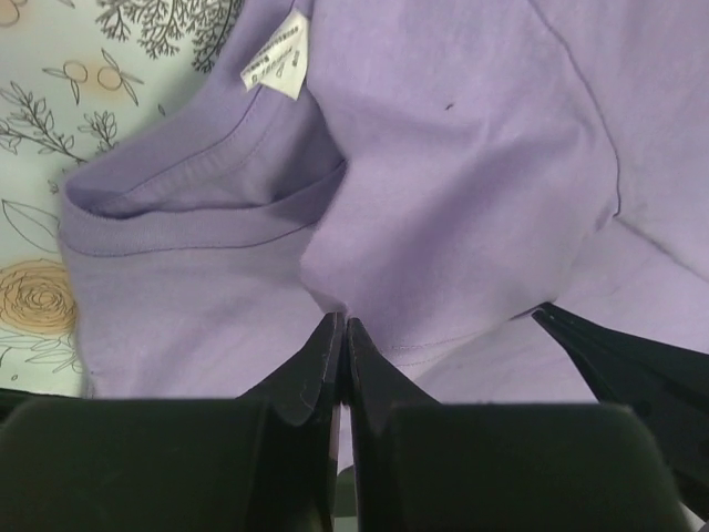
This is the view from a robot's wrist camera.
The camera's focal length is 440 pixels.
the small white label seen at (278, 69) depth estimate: 136 mm
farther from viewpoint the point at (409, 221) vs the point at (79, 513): The point at (409, 221)
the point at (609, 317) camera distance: 369 mm
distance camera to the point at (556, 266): 239 mm
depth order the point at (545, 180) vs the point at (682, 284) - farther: The point at (682, 284)
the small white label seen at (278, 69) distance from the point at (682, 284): 415 mm
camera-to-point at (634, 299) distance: 366 mm
